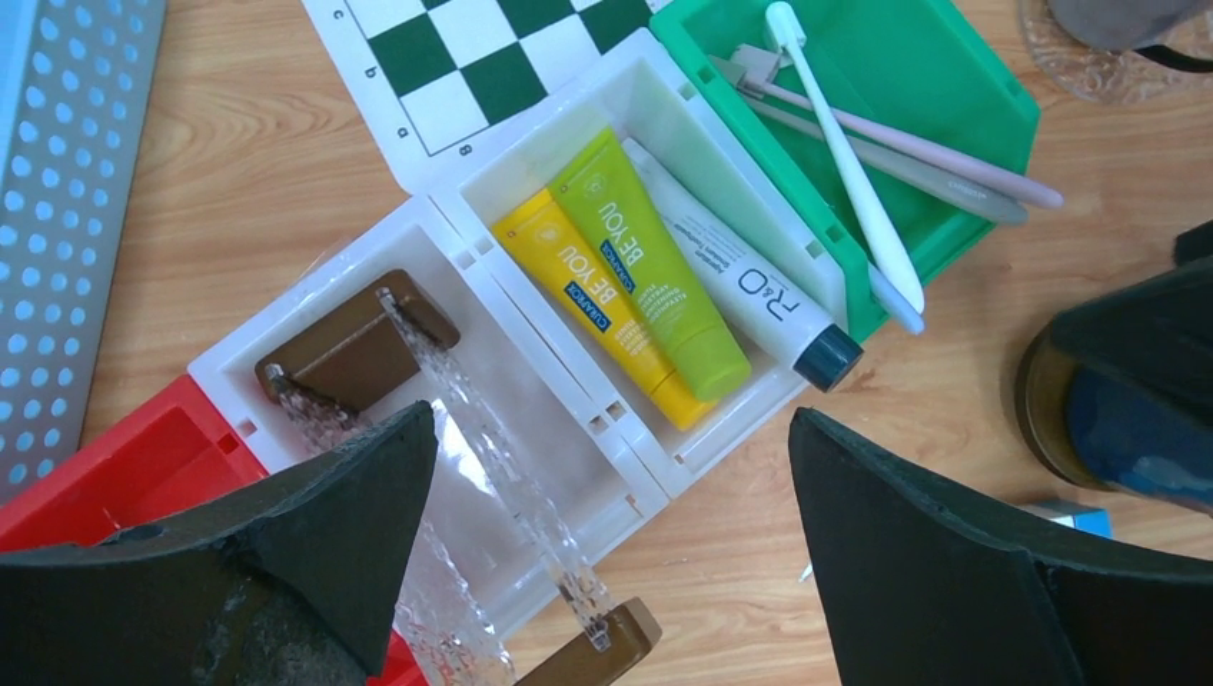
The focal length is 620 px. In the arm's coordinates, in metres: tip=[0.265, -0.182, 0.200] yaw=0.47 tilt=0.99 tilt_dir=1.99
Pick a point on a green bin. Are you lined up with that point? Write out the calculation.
Green bin: at (914, 86)
Spot straight below the gripper: (593, 416)
Error right in the picture ≈ 0.165 m
Error up in the picture ≈ 0.170 m
Picture right, in the arm's axes = (cos(yaw), sin(yaw)) = (cos(0.47), sin(0.47)) = (0.892, 0.453)
Picture up, in the arm's axes = (-sin(yaw), cos(yaw)) = (-0.453, 0.892)
Move = error right · picture right + error up · picture up = 0.165 · (0.892, 0.453) + 0.170 · (-0.453, 0.892) = (0.070, 0.226) m
Target = tip + move = (0.265, -0.182) + (0.070, 0.226) = (0.335, 0.044) m
Length of the move = √(0.070² + 0.226²) = 0.237 m
Lined up (within 0.02 m)? 0.237 ≥ 0.02, so no
